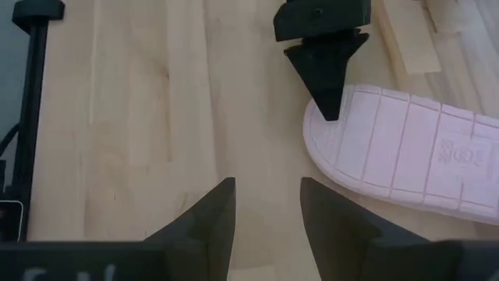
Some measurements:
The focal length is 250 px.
Q1. Tell the distance of the fingers tips to the slide. Answer in inches. Answer in a sentence.
A1. That's about 6.6 inches.

